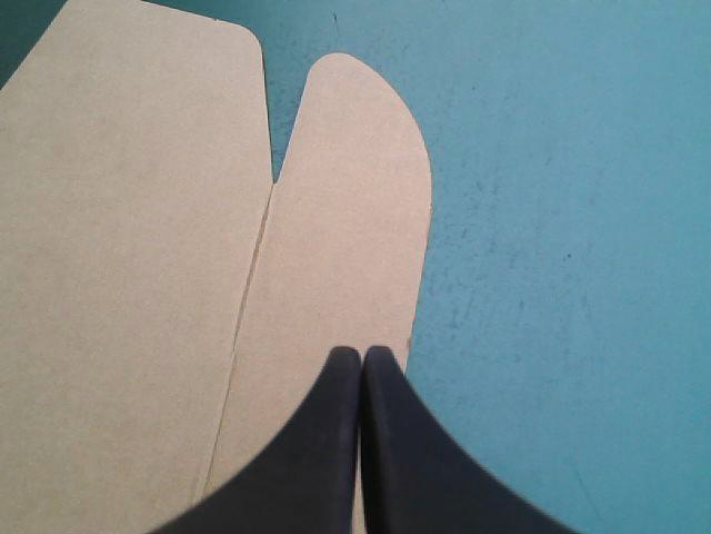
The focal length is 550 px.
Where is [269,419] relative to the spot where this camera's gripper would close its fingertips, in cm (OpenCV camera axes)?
(-4.9, 6.9, 19.0)

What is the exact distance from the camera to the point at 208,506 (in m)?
0.064

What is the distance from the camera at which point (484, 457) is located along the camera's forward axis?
311 mm

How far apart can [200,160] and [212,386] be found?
0.140 metres

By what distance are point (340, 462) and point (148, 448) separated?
10.64 inches

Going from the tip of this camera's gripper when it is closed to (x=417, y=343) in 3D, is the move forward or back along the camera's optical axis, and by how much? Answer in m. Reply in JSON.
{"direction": "forward", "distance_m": 0.203}

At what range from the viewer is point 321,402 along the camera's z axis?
0.093m

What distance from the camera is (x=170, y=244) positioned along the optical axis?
336 millimetres

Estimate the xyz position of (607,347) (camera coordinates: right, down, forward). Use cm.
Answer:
(15.0, 6.3, 32.8)

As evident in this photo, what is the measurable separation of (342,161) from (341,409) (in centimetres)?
27.3

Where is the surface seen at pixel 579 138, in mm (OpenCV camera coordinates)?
(147, -67, 360)

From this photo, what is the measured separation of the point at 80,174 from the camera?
34.6 cm

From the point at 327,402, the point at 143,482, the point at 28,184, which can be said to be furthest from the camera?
the point at 28,184

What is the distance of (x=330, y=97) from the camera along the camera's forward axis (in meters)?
0.363

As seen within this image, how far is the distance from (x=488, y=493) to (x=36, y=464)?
1.032 ft

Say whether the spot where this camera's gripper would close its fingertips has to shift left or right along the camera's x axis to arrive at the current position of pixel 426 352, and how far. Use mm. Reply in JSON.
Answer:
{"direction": "right", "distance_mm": 41}

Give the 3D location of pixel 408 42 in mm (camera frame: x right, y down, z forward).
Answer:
(37, -135, 374)

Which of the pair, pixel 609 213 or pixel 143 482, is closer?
pixel 143 482

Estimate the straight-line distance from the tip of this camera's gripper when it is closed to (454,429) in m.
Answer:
0.213

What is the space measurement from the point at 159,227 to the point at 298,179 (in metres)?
0.090

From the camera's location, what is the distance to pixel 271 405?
31.4cm

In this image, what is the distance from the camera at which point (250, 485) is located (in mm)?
69

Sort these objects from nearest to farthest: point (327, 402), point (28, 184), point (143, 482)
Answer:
point (327, 402) < point (143, 482) < point (28, 184)

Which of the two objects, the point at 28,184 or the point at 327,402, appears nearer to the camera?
the point at 327,402

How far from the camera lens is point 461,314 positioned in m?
0.330

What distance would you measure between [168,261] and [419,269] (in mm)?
153
